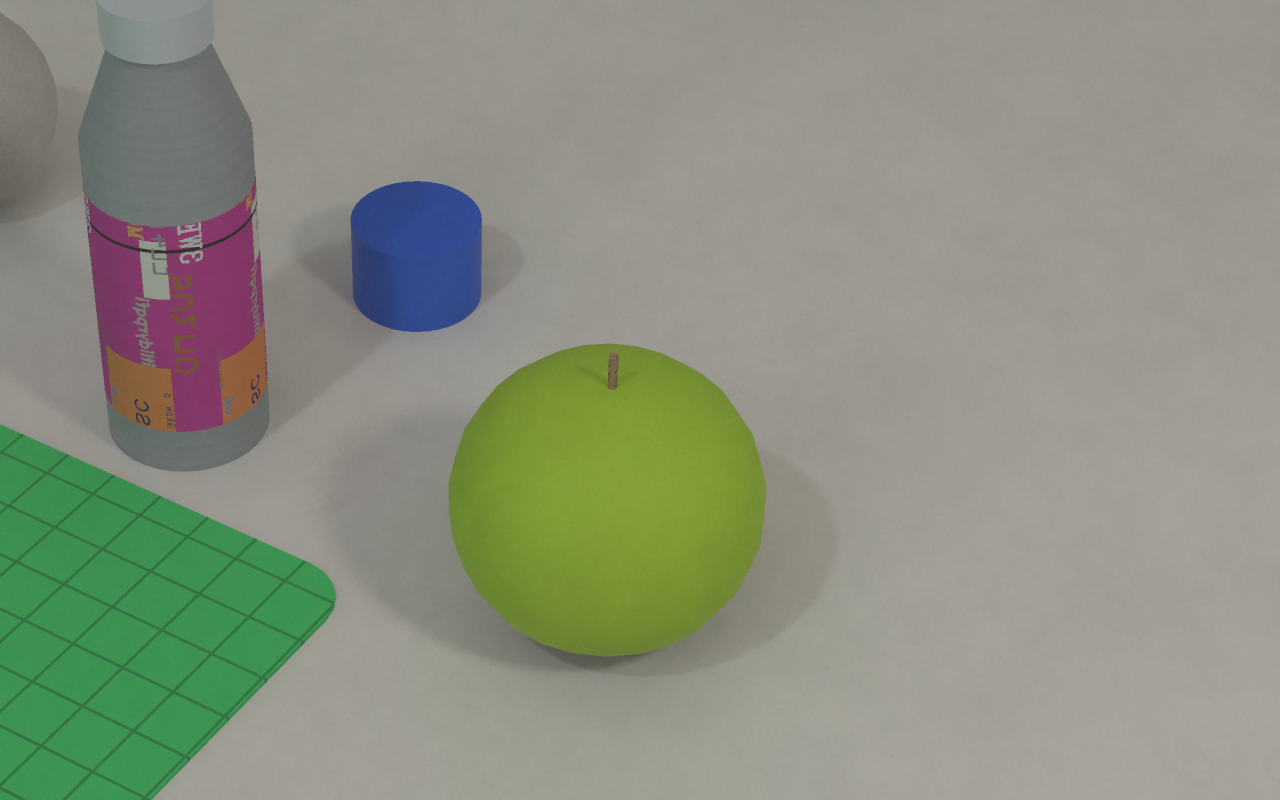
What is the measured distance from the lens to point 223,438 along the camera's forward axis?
77.8 cm

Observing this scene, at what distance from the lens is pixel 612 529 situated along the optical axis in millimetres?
680

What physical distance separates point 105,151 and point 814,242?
25.4cm

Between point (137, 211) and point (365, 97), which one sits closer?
point (137, 211)

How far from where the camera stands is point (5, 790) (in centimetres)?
68.4

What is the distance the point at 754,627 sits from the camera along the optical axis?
29.20 inches

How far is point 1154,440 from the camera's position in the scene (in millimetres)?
810

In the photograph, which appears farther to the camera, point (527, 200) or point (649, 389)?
point (527, 200)

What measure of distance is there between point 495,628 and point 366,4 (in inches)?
12.63

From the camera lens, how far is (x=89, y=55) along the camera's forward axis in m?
0.946

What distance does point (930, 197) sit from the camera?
0.901 metres

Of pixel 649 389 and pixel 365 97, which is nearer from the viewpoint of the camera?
pixel 649 389

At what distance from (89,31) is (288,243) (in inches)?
5.72

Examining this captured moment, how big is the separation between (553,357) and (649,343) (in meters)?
0.124

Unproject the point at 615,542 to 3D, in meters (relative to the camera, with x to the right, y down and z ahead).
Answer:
(-0.006, 0.036, 0.681)

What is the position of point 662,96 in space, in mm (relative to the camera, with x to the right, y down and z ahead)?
(8, -104, 941)

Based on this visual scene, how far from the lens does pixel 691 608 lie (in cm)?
69.8
